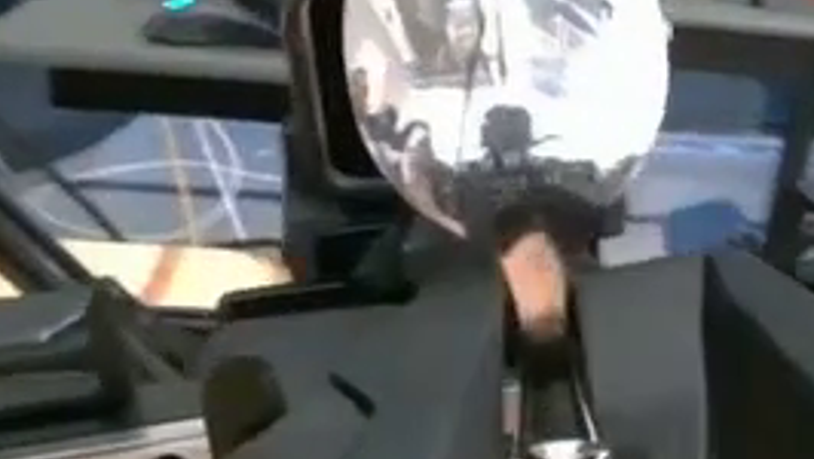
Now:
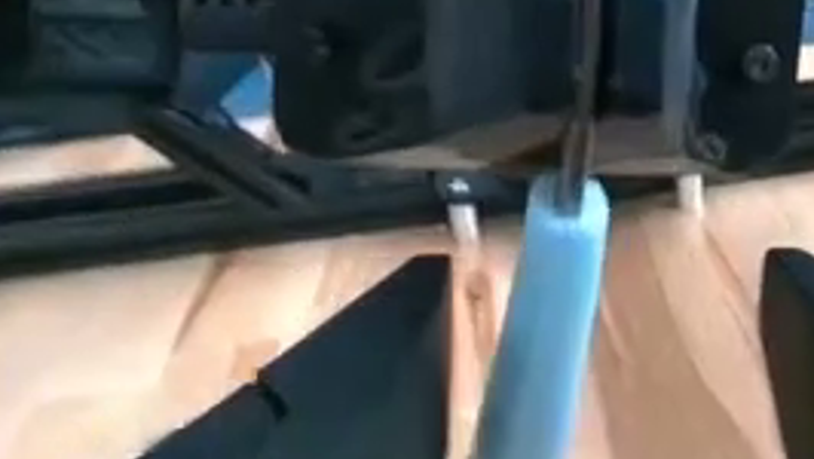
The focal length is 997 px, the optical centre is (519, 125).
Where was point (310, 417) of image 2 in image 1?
on the gripper
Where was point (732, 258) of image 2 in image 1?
out of view
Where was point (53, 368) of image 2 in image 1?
out of view
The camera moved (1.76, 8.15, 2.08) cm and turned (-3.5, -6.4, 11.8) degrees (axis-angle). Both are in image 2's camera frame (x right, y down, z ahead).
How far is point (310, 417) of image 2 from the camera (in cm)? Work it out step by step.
In image 1: it moves with the camera, so can't triangulate
Estimated depth ≈ 6.8 cm
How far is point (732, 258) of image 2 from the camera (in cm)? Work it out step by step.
In image 1: out of view, so can't triangulate
Estimated depth ≈ 41.6 cm
